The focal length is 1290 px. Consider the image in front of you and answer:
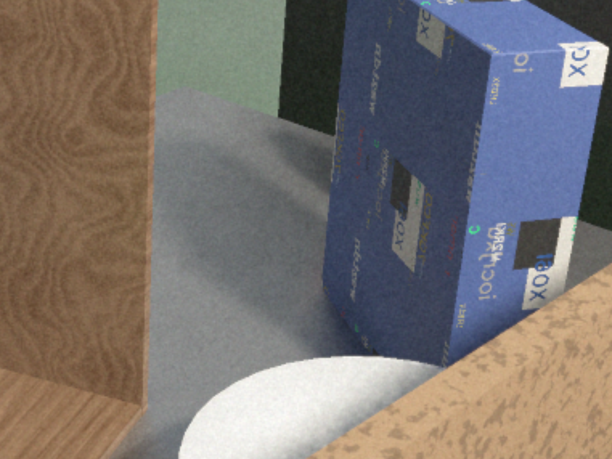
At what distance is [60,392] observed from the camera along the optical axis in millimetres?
674

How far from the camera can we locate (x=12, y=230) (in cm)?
64.9

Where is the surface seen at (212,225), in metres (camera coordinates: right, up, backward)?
(-0.064, 0.003, -0.883)

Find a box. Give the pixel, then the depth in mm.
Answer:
(453,158), 626 mm

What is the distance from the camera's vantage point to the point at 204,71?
9.562ft

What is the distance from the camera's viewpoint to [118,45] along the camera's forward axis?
23.13 inches

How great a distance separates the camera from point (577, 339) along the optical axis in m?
0.349

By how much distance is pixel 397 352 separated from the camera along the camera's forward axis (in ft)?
2.329

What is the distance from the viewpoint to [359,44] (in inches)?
28.40

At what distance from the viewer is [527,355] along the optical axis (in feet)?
1.091
